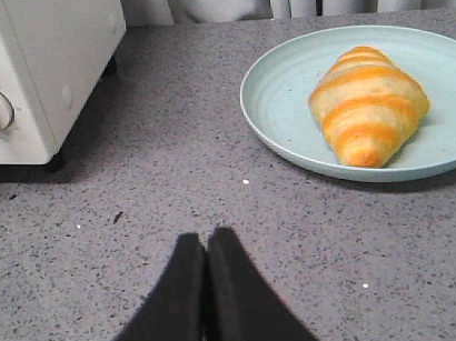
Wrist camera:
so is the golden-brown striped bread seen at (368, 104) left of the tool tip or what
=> No.
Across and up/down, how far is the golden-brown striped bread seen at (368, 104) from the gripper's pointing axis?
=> Right: 4.5 inches and down: 1.9 inches.
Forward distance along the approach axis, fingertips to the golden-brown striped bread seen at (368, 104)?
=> 10.2 inches.
